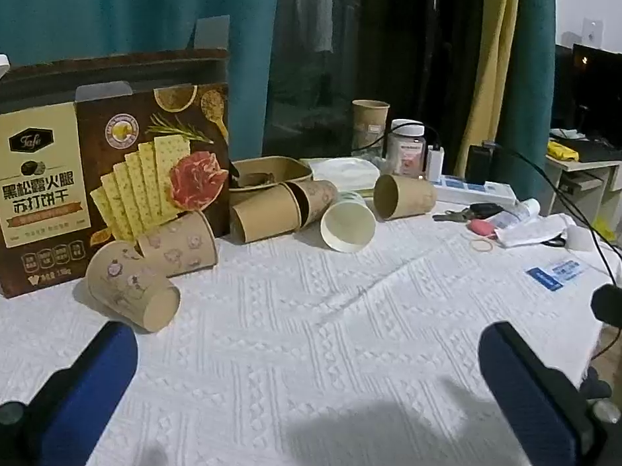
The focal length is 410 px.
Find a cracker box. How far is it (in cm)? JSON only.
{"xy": [99, 172], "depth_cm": 42.6}
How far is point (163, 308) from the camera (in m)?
0.384
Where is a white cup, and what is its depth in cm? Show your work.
Pixel: (348, 220)
Opposite edges: (321, 219), (374, 233)
Apparent size = sqrt((374 - 321)^2 + (233 - 219)^2) = 55 px
Physical size ≈ 7.5 cm
Distance = focal length * physical size / apparent size = 410 * 7.5 / 55 = 55.9 cm
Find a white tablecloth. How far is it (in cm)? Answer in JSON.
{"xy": [311, 383], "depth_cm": 34.0}
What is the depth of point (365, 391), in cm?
33.4
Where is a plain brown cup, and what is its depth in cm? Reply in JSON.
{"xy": [264, 211], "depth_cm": 55.2}
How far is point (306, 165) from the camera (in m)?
0.699
